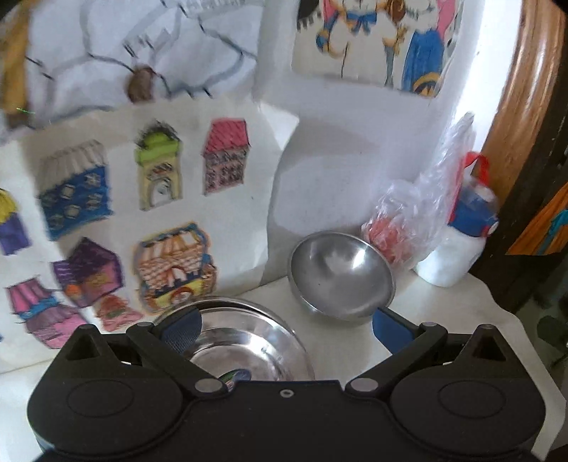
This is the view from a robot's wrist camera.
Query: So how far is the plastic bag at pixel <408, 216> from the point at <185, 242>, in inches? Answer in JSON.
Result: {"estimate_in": 9.7}
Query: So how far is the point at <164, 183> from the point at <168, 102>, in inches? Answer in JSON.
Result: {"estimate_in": 2.4}
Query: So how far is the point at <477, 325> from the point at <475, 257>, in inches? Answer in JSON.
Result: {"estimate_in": 4.2}
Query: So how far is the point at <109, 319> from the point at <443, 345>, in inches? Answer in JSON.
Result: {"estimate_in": 10.9}
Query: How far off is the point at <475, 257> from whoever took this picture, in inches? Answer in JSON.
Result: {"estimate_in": 12.4}
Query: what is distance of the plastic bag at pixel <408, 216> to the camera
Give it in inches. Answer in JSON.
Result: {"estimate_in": 11.4}
